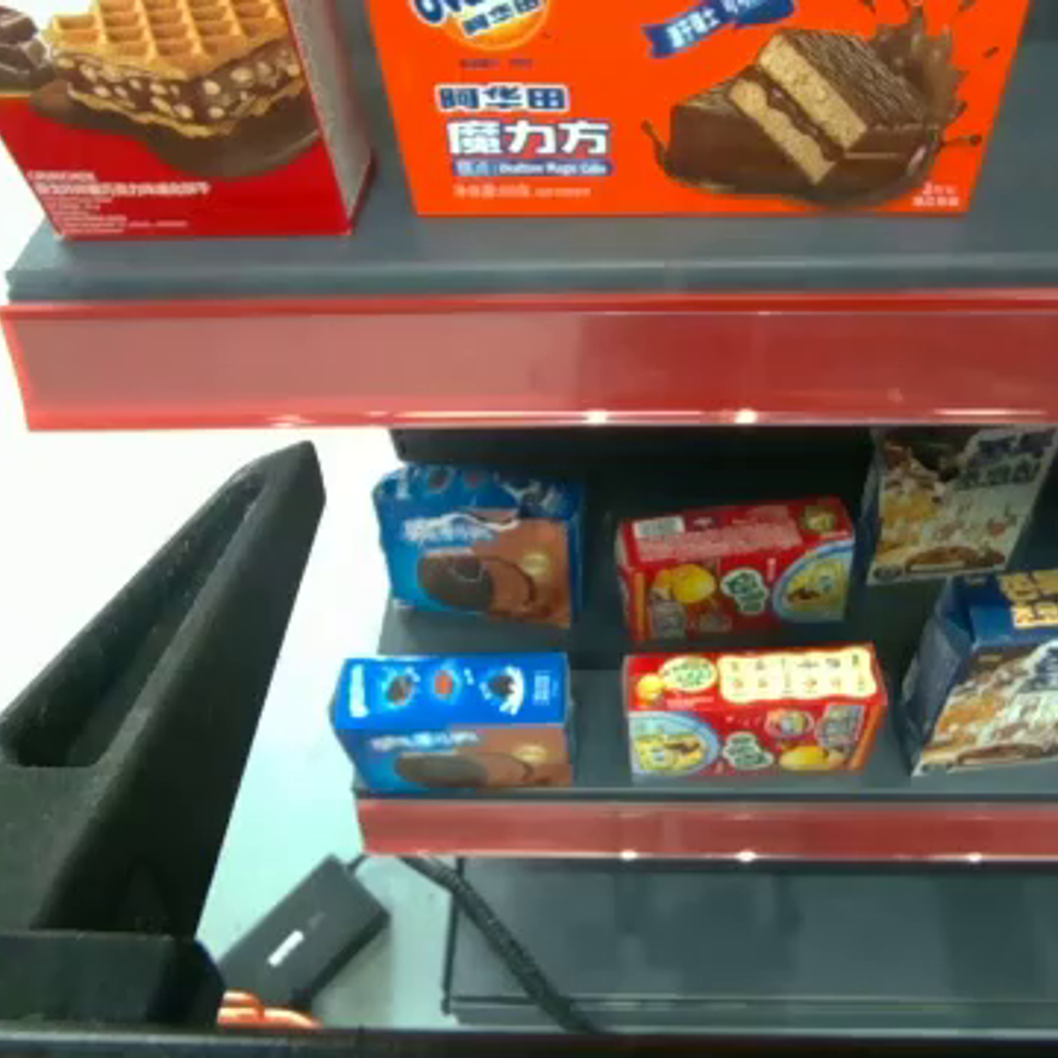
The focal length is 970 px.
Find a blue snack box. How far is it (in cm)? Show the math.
Pixel: (483, 548)
Opposite edges: (384, 532), (580, 554)
Size in pixels = √((580 − 384)² + (554 − 532)²) = 197 px
Physical size ≈ 13.2 cm
Distance = focal length × physical size ÷ size in pixels = 970 × 13.2 ÷ 197 = 65.0 cm
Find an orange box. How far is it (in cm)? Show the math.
Pixel: (580, 104)
Opposite edges: (392, 107), (997, 107)
Size in pixels = 997 − 392 = 605 px
Physical size ≈ 16.8 cm
Distance = focal length × physical size ÷ size in pixels = 970 × 16.8 ÷ 605 = 26.9 cm
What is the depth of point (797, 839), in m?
0.60
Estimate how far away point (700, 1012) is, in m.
0.89
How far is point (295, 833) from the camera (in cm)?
108.9
